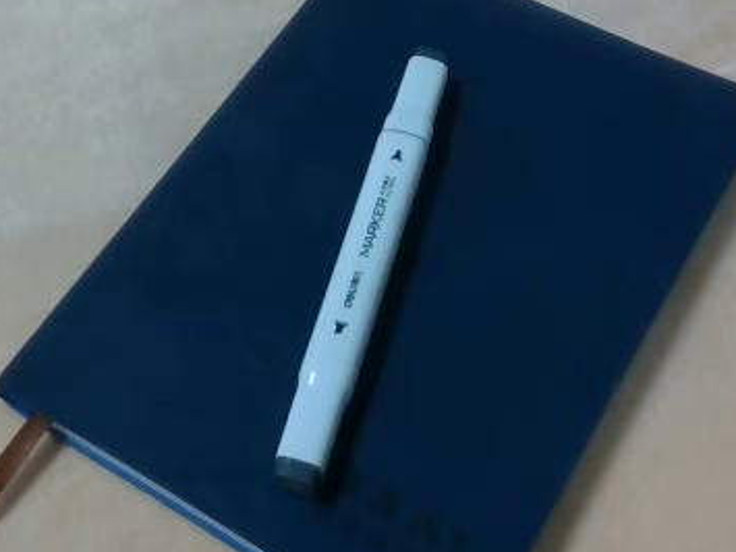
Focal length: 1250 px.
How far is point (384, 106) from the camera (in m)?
0.406
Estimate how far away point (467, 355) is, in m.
0.361
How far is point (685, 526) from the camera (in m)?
0.345
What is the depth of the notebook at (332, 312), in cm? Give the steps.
Actual span ≈ 15.0 cm
Edges: (138, 207), (583, 447)
Span in pixels = √((583 - 138)² + (447 - 207)²) = 506 px
Distance = focal length × actual span / span in pixels = 1250 × 15.0 / 506 = 37.1 cm
